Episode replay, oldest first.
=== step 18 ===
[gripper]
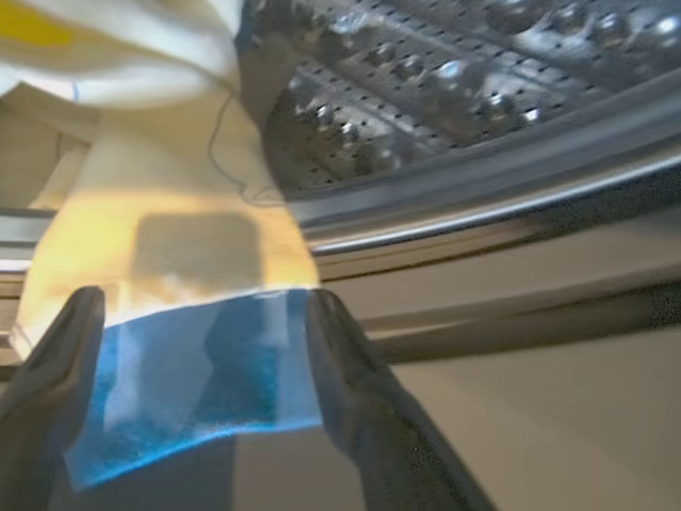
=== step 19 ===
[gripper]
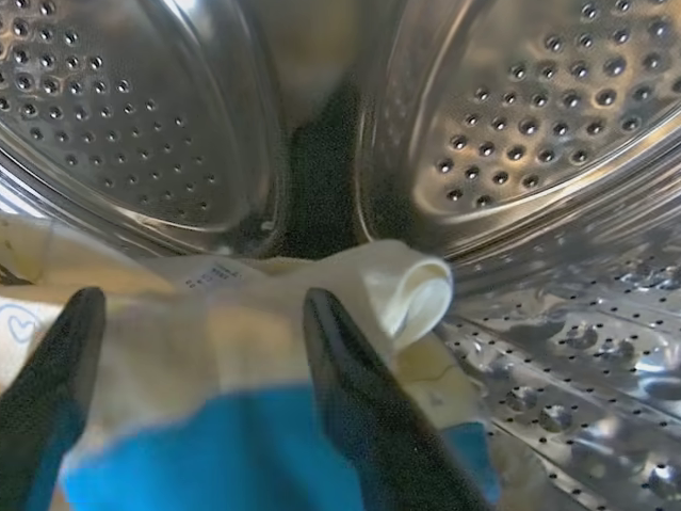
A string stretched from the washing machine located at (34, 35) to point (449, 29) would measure 22 cm.
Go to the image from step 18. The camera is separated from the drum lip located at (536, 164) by 14 cm.
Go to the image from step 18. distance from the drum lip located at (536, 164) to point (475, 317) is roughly 4 cm
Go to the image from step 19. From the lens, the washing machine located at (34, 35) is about 26 cm away.
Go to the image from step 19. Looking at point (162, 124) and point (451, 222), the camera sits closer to point (162, 124).
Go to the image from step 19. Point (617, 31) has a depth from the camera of 28 cm.
